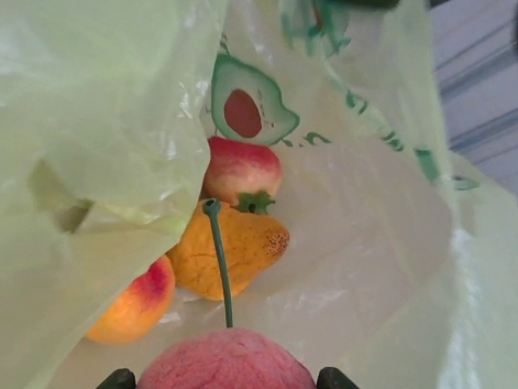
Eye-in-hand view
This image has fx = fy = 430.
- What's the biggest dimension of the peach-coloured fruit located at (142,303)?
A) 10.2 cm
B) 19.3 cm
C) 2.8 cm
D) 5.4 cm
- D
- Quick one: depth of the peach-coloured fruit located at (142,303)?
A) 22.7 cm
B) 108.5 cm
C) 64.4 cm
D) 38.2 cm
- A
